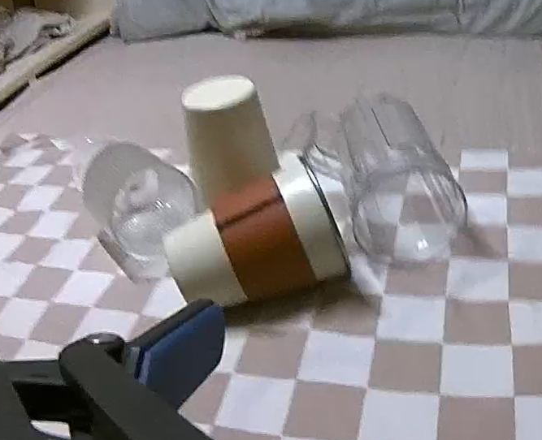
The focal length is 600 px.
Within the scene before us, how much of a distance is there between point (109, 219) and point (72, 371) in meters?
0.341

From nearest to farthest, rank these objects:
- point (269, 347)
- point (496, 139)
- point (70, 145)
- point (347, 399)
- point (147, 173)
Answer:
point (347, 399), point (269, 347), point (147, 173), point (496, 139), point (70, 145)

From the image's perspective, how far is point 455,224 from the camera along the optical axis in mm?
408

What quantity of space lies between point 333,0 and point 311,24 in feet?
0.189

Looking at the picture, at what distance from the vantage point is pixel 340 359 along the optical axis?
335 mm

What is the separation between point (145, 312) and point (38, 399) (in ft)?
1.024

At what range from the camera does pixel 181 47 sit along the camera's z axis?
3.416ft

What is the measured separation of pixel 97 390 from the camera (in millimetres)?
80

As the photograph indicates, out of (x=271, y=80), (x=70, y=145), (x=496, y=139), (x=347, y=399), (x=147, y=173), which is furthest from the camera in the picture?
(x=271, y=80)

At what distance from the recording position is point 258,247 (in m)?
0.351

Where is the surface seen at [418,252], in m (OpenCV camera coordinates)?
(0.097, 0.022, 0.393)

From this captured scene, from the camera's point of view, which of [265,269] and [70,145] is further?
[70,145]

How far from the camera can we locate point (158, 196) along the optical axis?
427mm

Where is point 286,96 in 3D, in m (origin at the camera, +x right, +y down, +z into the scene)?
(0.019, -0.168, 0.819)

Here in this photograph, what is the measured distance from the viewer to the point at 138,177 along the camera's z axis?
41.6cm

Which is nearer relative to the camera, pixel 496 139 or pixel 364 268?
pixel 364 268

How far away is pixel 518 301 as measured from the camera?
340 millimetres

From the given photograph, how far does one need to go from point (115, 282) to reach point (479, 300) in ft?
0.815

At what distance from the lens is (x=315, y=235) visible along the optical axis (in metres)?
0.347

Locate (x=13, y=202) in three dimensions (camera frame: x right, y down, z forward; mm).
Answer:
(-250, -11, 548)

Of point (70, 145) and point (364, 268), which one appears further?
point (70, 145)

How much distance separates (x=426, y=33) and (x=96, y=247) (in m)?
0.711

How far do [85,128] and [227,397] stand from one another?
1.880 ft
